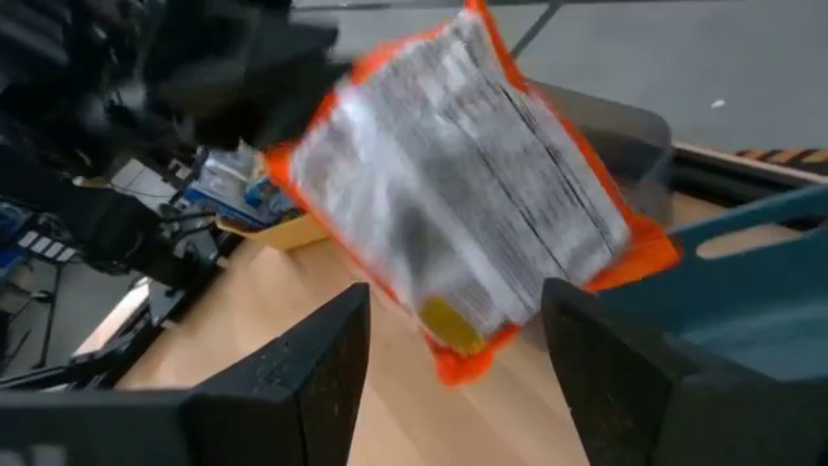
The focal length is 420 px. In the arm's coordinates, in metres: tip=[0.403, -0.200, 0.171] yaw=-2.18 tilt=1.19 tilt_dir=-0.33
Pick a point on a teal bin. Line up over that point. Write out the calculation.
Teal bin: at (740, 303)
Where the gripper would land: (622, 460)
Gap right in the image ≈ 0.081 m
Gap up in the image ≈ 0.061 m
Image right, in the arm's axes = (cos(yaw), sin(yaw)) = (cos(-2.18), sin(-2.18)) = (-0.572, -0.820)
Image up, in the arm's axes = (-sin(yaw), cos(yaw)) = (0.820, -0.572)
Move = gap right × image right + gap up × image up = 0.081 × (-0.572, -0.820) + 0.061 × (0.820, -0.572) = (0.004, -0.101) m
New position = tip + move = (0.403, -0.200) + (0.004, -0.101) = (0.407, -0.301) m
Distance to move = √(0.004² + (-0.101)²) = 0.101 m
Lined up before moving (within 0.02 m)? 0.101 ≥ 0.02, so no
